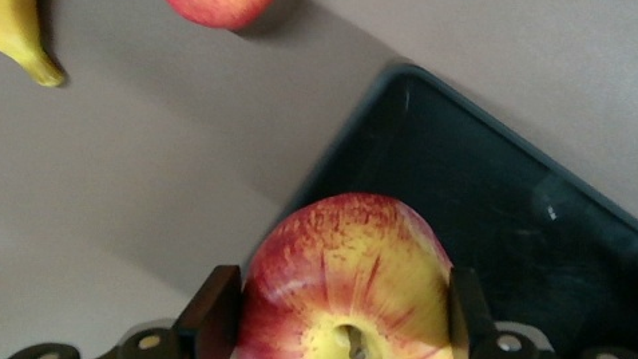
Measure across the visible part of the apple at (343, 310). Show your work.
Physical size ≈ 5.7 cm
Opposite edges: (244, 310), (447, 310)
Size in pixels = 447 − 244 = 203 px
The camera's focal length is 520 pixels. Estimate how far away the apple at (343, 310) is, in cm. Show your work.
Distance = focal length × physical size / size in pixels = 520 × 5.7 / 203 = 14.6 cm
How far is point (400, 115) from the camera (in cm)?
37.4
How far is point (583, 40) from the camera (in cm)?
35.2
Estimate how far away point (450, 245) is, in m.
0.397
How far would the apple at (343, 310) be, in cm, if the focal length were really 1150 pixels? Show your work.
Distance = focal length × physical size / size in pixels = 1150 × 5.7 / 203 = 32.3 cm
